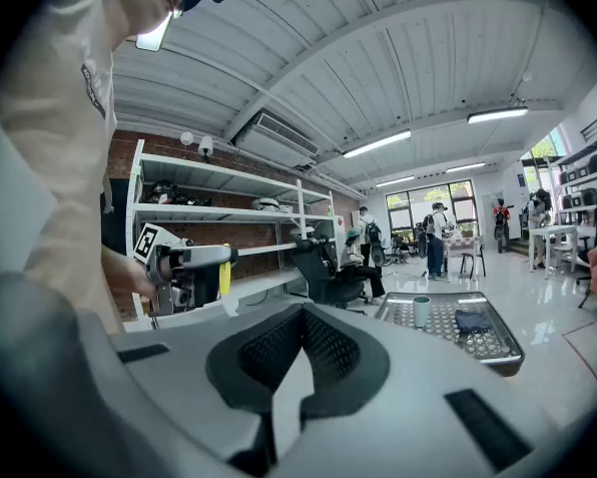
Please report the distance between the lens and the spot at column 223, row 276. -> 21 cm
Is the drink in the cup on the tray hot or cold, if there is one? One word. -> Unknown
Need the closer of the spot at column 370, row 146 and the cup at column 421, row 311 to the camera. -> the cup at column 421, row 311
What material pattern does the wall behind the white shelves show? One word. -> Brick
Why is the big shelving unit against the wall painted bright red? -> It isn't red, the shelving unit is white.
